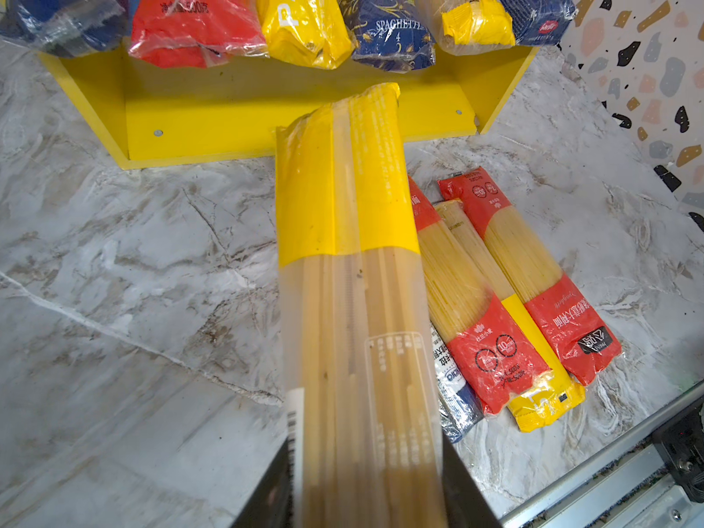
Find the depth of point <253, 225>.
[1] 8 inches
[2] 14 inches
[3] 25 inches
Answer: 2
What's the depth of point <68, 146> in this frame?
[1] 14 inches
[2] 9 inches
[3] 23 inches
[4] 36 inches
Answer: 1
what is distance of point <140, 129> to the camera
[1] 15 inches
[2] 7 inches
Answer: 1
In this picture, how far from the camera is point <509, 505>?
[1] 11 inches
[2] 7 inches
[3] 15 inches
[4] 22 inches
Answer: 1
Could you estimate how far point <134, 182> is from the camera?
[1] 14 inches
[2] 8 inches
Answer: 1
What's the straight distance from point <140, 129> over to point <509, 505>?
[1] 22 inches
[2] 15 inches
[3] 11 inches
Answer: 1
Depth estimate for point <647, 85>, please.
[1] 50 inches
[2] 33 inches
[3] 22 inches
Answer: 3
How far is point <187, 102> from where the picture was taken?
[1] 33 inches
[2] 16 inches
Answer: 2
